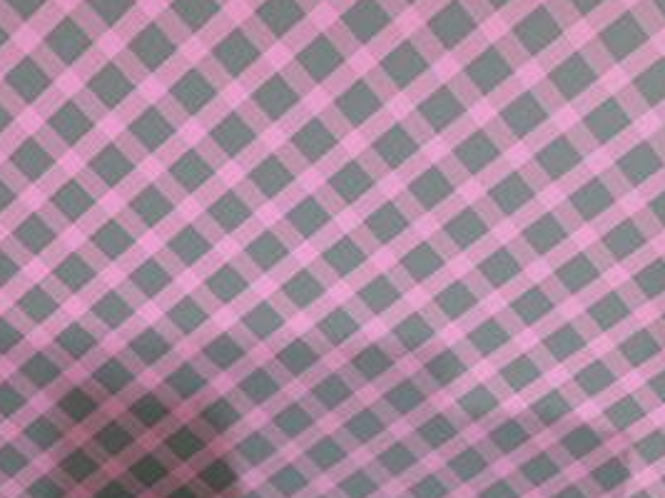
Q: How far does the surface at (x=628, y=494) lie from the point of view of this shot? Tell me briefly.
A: About 16.6 cm.
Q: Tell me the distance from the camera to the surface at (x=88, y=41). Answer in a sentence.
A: It's roughly 13.6 cm from the lens.
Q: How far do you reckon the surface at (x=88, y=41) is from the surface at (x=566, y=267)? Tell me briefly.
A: approx 8.2 cm
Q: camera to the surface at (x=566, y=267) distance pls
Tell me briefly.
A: Somewhere near 15.0 cm.
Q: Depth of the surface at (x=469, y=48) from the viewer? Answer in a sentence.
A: That's 13.7 cm.
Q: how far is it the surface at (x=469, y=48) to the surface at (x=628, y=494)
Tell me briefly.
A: About 8.5 cm apart.
